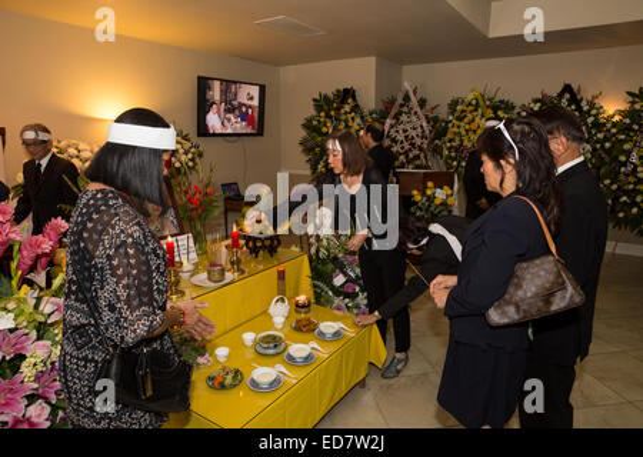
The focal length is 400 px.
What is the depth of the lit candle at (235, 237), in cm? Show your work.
Endpoints: (234, 223), (235, 248)
Actual size ≈ 16.8 cm
Size in pixels = √((235 − 234)² + (248 − 223)²) = 25 px
Depth = focal length × actual size / size in pixels = 400 × 16.8 / 25 = 268.8 cm
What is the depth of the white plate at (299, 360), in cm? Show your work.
Endpoints: (283, 359), (316, 359)
Actual size ≈ 17.2 cm
Size in pixels = 316 − 283 = 33 px
Depth = focal length × actual size / size in pixels = 400 × 17.2 / 33 = 208.5 cm
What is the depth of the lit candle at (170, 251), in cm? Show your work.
Endpoints: (169, 237), (170, 268)
Actual size ≈ 17.4 cm
Size in pixels = √((170 − 169)² + (268 − 237)²) = 31 px
Depth = focal length × actual size / size in pixels = 400 × 17.4 / 31 = 224.5 cm
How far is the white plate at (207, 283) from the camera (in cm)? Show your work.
Endpoints: (190, 280), (234, 279)
Actual size ≈ 26.4 cm
Size in pixels = √((234 − 190)² + (280 − 279)²) = 44 px
Depth = focal length × actual size / size in pixels = 400 × 26.4 / 44 = 240.0 cm
